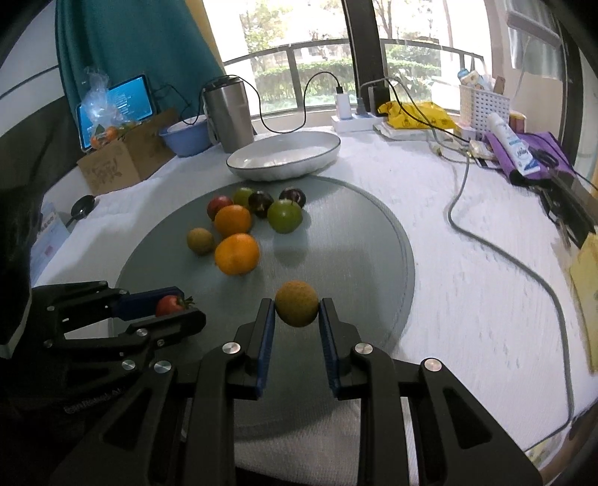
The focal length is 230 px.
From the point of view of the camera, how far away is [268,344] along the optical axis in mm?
87

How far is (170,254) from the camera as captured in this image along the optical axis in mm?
232

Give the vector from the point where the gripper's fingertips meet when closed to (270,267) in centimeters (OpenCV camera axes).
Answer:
(-2.2, -1.7, 6.2)

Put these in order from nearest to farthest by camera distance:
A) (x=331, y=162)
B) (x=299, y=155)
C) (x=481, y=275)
1. (x=481, y=275)
2. (x=331, y=162)
3. (x=299, y=155)

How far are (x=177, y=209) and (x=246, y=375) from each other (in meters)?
0.303

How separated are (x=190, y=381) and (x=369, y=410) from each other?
58 millimetres

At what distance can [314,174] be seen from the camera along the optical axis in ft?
1.007

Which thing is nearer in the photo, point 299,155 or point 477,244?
point 477,244

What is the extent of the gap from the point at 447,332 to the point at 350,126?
437 mm

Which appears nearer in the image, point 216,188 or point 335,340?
point 335,340

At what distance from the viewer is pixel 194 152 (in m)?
0.506

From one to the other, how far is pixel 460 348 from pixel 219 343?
0.163 metres

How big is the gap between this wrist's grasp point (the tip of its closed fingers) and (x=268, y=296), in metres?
0.046

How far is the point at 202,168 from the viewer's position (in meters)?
0.424

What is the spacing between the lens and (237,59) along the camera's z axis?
1.476 m

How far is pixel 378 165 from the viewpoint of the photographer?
0.983 ft

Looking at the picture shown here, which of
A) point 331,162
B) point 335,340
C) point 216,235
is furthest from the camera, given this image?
point 331,162

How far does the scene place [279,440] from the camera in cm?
9.3

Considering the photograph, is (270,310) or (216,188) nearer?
(270,310)

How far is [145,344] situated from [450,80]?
2.446 metres

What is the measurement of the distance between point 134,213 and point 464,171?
0.539 meters

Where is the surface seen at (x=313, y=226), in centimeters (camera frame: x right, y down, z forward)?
(1.7, -1.7, 22.2)

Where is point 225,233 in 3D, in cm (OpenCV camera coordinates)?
(-7.0, -1.0, 21.9)

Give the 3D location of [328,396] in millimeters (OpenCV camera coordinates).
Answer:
(19, 87, 110)

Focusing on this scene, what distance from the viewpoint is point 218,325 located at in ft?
0.514

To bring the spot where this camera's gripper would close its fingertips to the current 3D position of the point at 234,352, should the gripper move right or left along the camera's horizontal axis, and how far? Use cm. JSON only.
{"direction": "left", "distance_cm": 2.4}

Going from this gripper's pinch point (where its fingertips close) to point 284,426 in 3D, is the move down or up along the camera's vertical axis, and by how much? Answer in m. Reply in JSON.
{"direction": "down", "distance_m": 0.066}
